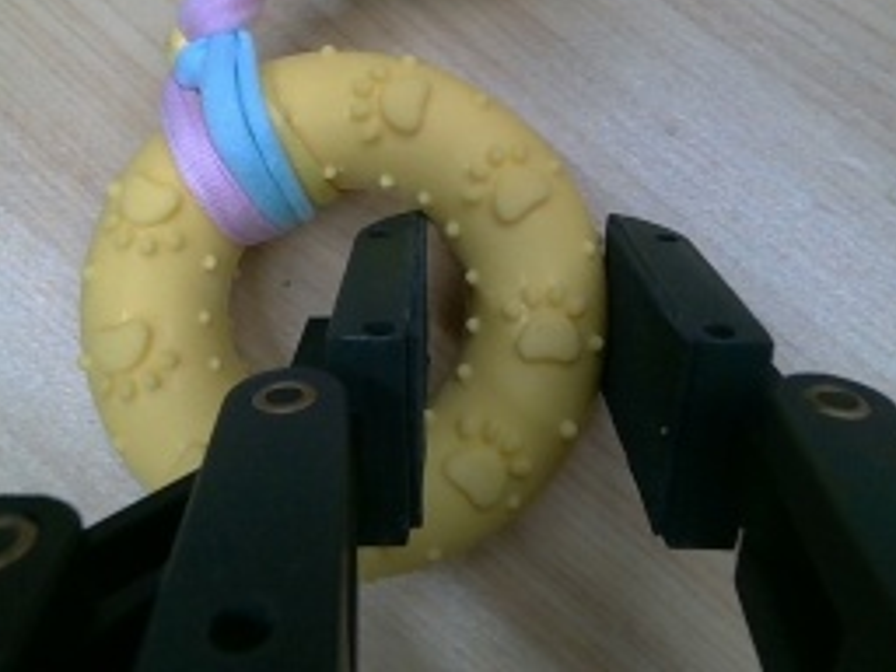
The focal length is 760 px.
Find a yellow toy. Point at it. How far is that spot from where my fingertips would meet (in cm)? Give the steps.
Where the fingertips would meet: pixel (514, 296), depth ≈ 11.2 cm
Yellow toy: pixel (309, 127), depth ≈ 10.5 cm
Forward = object depth - fingertip depth = 10.5 - 11.2 = -0.7 cm
Right of the fingertips ≈ -2.9 cm
Down from the fingertips ≈ -2.4 cm
Total distance = sqrt(forward^2 + right^2 + down^2) = sqrt((-0.7)^2 + (-2.9)^2 + (-2.4)^2) = 3.8 cm
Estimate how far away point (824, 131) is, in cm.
12.2
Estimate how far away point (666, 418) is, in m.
0.076
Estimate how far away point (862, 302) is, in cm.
11.8
